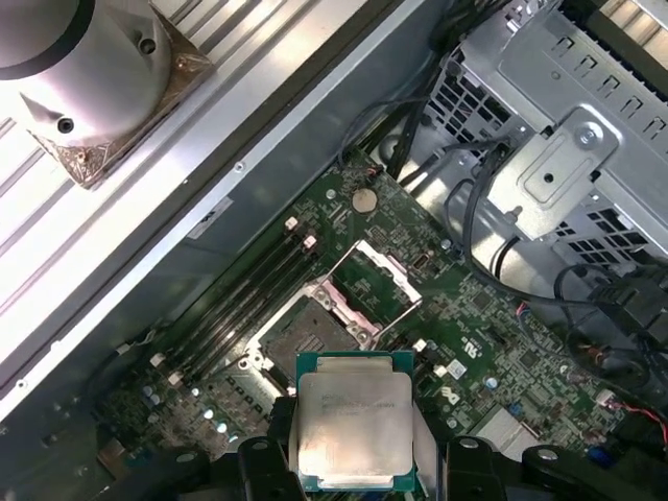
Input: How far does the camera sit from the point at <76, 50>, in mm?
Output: 278mm
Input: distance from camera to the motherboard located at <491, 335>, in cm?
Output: 32.7cm
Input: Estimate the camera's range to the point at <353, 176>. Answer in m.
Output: 0.339m
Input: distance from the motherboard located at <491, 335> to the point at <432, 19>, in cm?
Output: 23.1cm
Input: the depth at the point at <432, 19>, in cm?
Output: 25.5cm
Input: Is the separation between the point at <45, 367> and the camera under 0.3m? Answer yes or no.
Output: yes
